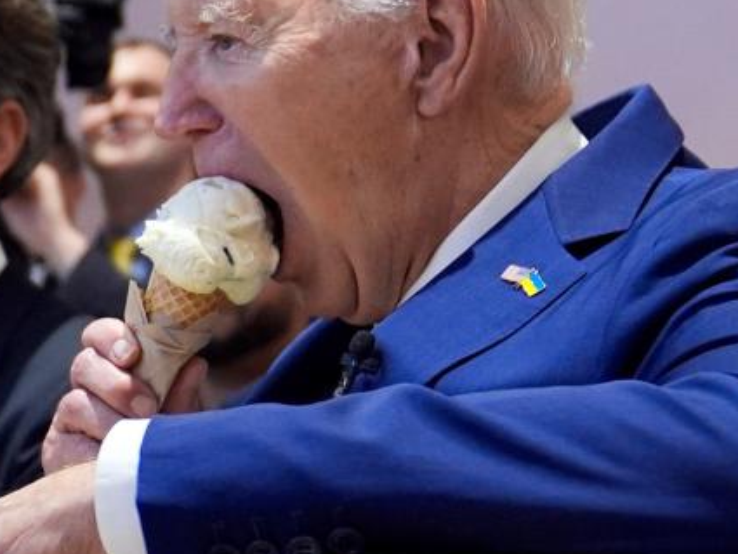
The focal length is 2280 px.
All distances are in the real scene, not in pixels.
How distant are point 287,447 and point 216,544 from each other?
0.07 meters

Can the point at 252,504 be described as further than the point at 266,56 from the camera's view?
No

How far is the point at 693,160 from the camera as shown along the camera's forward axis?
1.60m

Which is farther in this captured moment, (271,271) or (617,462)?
(271,271)

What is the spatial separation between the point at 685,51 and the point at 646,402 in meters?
2.87

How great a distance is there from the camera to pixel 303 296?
160 centimetres

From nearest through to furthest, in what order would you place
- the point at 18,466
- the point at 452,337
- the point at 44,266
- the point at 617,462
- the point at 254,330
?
1. the point at 617,462
2. the point at 452,337
3. the point at 18,466
4. the point at 254,330
5. the point at 44,266

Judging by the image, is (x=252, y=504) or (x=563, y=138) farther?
(x=563, y=138)

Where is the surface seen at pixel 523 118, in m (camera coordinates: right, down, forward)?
(0.11, -0.11, 1.57)

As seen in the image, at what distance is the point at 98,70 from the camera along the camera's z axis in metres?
3.14

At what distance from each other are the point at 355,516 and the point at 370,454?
0.04m

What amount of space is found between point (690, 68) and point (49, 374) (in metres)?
1.95

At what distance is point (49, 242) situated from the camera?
4.02 meters

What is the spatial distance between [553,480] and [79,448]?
424mm

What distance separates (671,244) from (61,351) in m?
1.07

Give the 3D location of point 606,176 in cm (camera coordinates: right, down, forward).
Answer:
(16, -7, 151)

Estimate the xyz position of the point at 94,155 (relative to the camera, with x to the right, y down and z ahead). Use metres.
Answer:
(-0.48, -0.21, 4.00)

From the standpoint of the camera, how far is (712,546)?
1167mm

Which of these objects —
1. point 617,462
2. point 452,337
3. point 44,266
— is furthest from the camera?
point 44,266

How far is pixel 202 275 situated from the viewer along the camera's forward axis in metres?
1.48

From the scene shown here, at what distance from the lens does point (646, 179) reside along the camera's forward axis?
4.94ft

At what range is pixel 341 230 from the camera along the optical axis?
155 cm

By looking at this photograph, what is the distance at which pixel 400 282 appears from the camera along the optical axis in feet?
5.18
